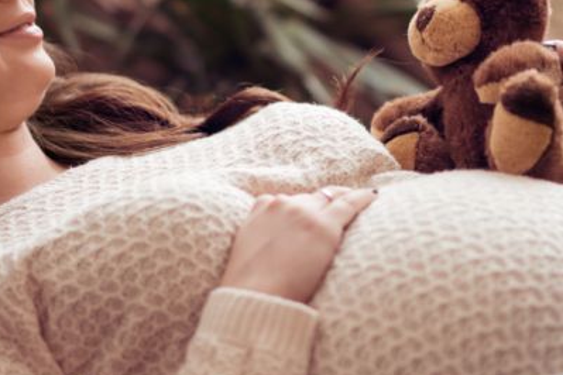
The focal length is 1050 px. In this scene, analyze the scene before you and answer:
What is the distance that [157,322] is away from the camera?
80cm

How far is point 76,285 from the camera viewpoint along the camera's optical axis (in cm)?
81

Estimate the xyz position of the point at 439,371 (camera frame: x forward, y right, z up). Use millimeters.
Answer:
(676, 101, -117)

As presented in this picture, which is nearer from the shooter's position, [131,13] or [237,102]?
[237,102]

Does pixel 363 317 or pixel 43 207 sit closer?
pixel 363 317

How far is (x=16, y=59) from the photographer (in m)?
0.95

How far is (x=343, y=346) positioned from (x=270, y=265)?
0.26 feet

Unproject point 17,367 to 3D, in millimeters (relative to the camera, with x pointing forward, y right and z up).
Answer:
(788, -189, -128)

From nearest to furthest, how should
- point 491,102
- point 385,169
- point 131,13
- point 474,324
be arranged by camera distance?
point 474,324 < point 491,102 < point 385,169 < point 131,13

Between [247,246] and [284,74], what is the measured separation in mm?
885

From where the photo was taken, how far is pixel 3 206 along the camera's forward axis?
926mm

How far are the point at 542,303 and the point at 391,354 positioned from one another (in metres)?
0.10

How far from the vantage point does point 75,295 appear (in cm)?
81

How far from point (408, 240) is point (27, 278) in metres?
0.30

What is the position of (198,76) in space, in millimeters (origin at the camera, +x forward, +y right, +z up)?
(1685, -132, 178)

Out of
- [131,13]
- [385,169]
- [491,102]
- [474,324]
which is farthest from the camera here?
[131,13]

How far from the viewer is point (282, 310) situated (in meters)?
0.72

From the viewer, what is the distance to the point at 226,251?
0.80 meters

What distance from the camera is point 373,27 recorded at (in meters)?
1.79

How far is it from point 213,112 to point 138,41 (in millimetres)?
654

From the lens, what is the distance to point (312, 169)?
925 mm

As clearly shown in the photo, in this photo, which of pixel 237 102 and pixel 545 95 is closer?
pixel 545 95

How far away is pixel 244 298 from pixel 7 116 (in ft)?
1.14
